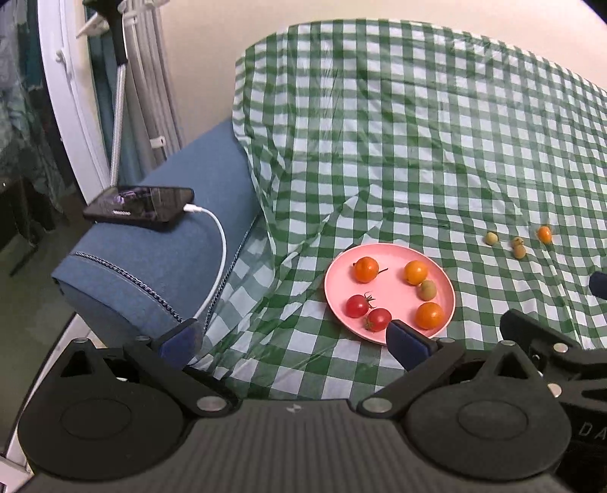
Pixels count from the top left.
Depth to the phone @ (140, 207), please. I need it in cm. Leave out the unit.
31.5
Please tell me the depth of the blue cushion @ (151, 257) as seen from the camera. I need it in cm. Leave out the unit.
28.2
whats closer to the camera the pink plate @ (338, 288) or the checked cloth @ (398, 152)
pink plate
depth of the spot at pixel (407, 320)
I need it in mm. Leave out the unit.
372
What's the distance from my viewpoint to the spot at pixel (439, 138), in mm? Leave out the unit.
591
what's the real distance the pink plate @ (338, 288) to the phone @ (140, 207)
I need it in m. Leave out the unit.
0.301
